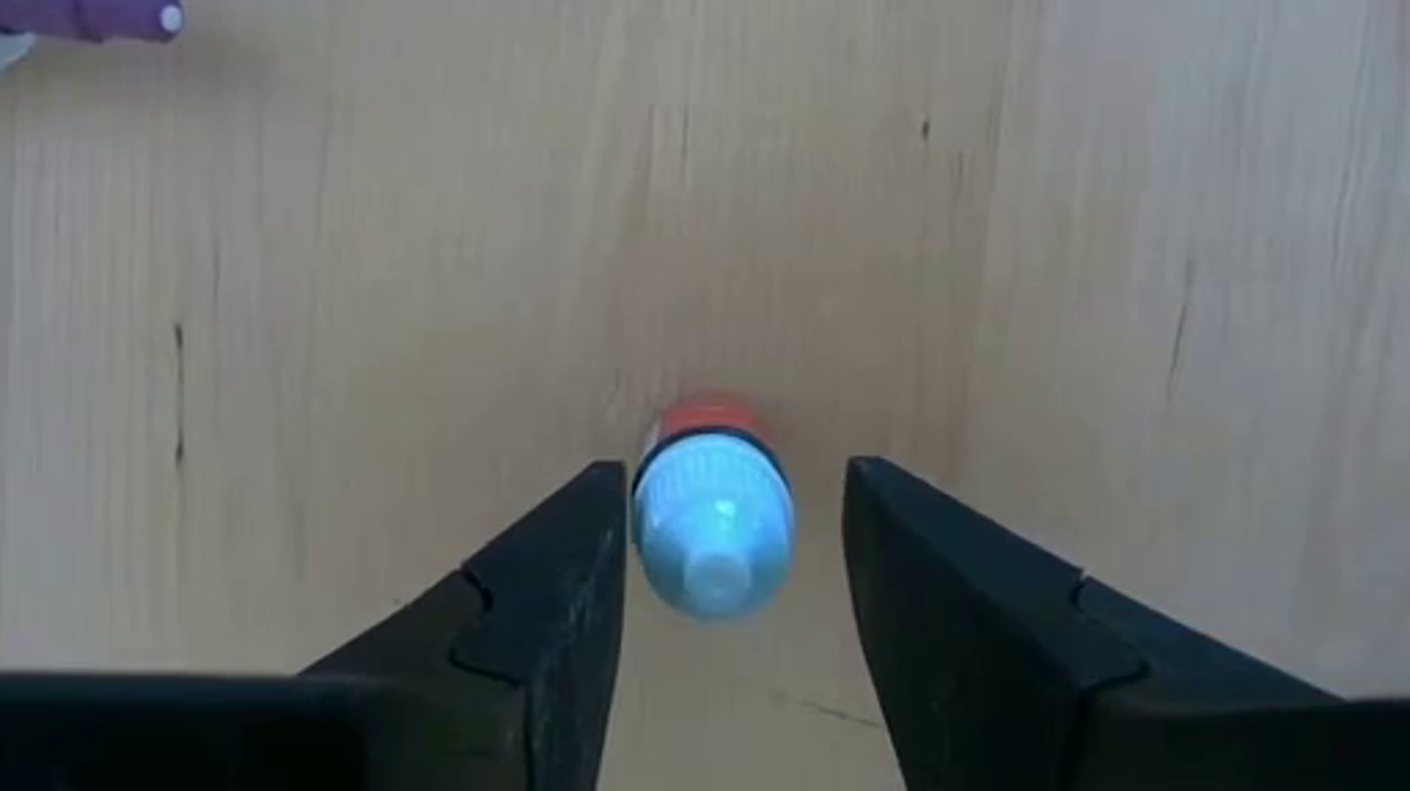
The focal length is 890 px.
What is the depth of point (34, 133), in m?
0.128
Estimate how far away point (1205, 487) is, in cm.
12.2
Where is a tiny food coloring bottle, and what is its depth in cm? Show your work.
Pixel: (710, 523)
Edges: (633, 509), (795, 509)
Size in pixels = 795 - 633 = 162 px
Actual size ≈ 1.7 cm
Depth = focal length × actual size / size in pixels = 890 × 1.7 / 162 = 9.3 cm
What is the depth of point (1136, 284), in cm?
12.1
